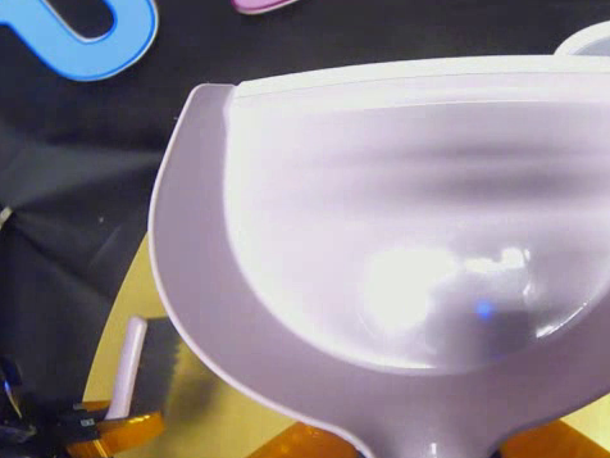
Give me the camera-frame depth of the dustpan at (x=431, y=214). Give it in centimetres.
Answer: 15cm
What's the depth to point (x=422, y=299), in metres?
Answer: 0.14m
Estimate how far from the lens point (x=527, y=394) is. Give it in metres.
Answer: 0.10m
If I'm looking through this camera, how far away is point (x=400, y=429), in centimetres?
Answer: 11cm
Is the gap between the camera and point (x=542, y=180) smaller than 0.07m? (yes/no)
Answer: no
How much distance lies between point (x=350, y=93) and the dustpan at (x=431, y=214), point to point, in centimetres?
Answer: 6cm
